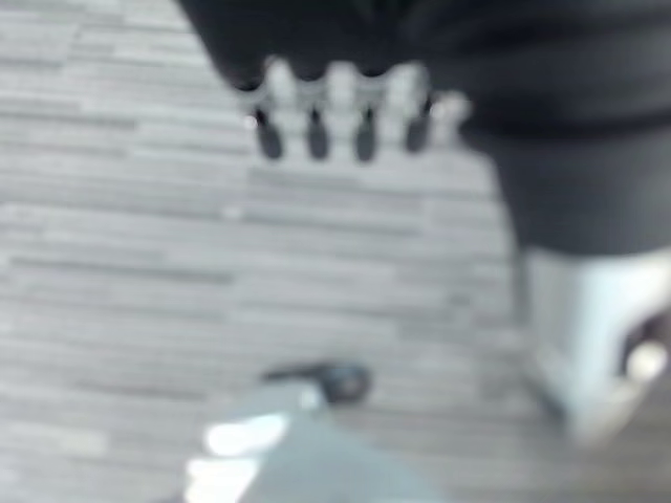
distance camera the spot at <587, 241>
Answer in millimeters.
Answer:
Its depth is about 145 millimeters.
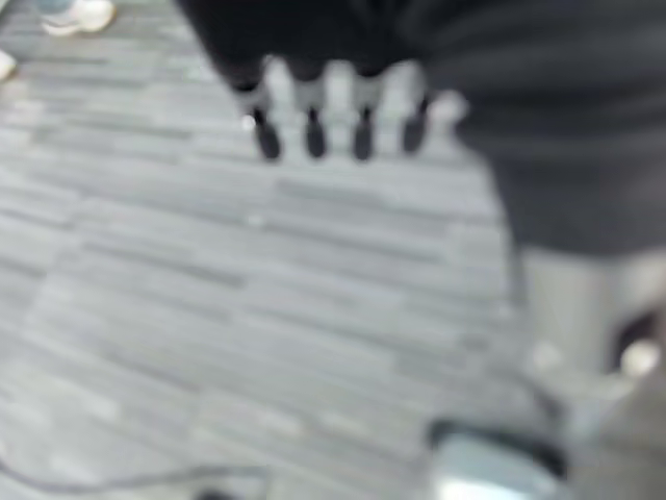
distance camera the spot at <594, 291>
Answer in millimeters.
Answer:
Its depth is about 128 millimeters.
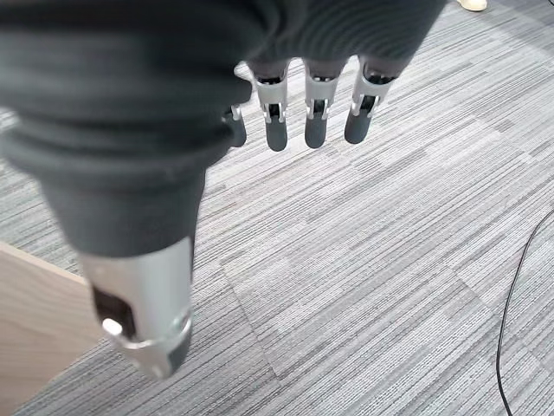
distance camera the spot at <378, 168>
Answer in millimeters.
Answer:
Its depth is about 691 millimeters.
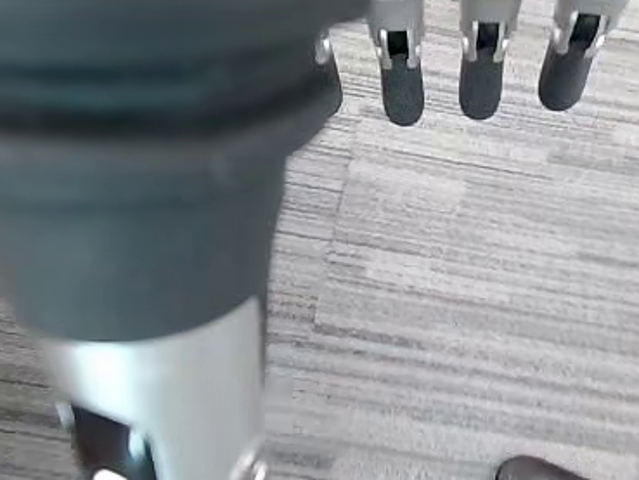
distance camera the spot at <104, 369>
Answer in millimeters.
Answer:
Its depth is about 69 millimeters.
